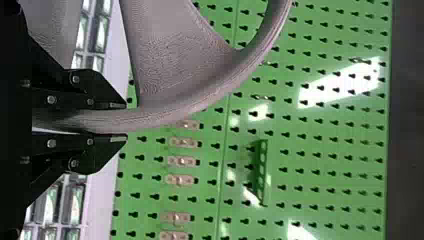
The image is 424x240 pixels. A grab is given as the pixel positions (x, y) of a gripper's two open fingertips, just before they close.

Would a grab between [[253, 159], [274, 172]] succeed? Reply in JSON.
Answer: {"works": true}

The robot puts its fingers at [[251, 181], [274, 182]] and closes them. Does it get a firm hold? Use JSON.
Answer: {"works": true}

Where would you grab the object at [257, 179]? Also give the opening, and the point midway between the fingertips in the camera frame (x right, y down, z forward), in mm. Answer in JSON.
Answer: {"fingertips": [[252, 169], [275, 174]], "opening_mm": 64, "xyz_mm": [132, 130, 558]}

